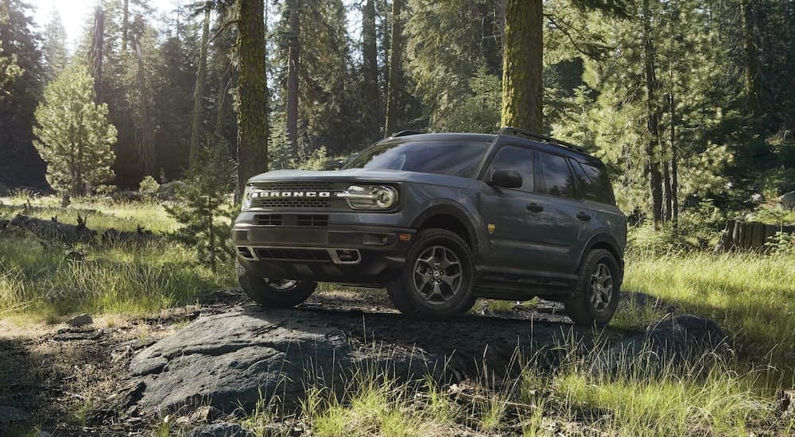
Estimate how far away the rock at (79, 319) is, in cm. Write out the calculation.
Endpoints: (65, 323), (92, 318)
True span ≈ 31.0 cm
Span in pixels = √((92 − 65)² + (323 − 318)²) = 27 px
Focal length ≈ 640 px
Distance from the camera = focal length × true span ÷ span in pixels = 640 × 31.0 ÷ 27 = 734.8 cm
